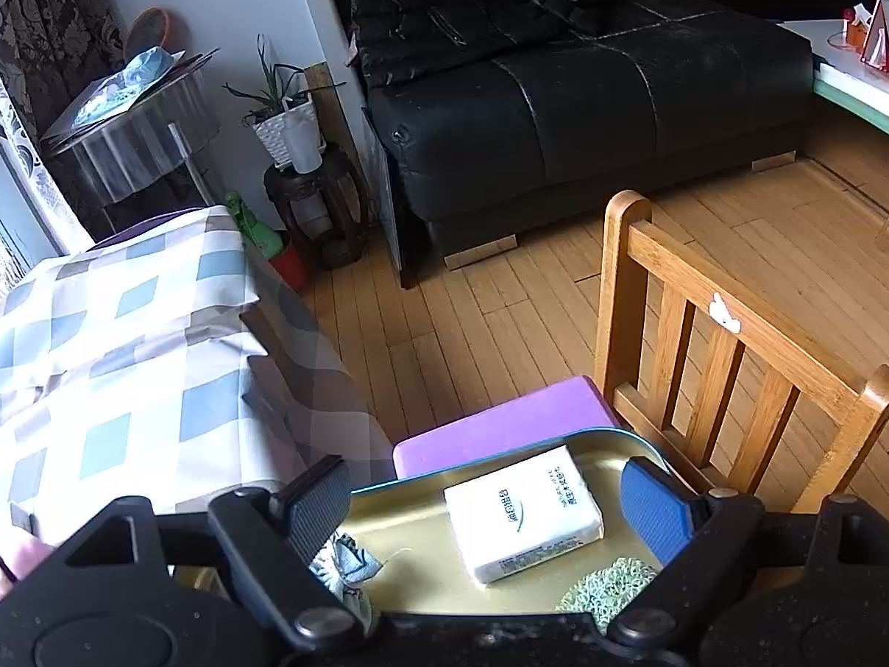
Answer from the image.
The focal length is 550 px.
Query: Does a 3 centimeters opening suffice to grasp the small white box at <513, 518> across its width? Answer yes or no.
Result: No.
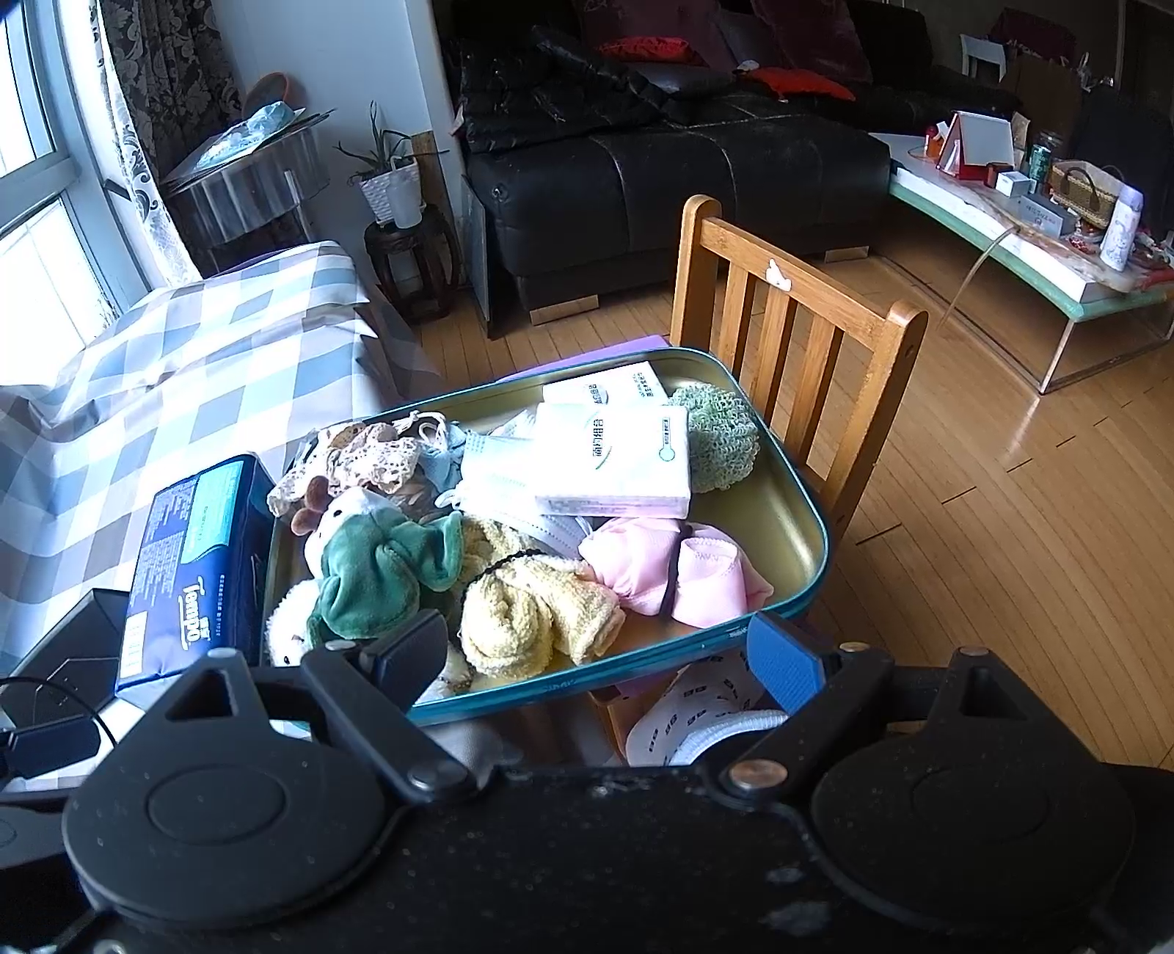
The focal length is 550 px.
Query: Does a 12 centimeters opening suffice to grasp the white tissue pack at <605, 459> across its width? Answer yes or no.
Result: Yes.
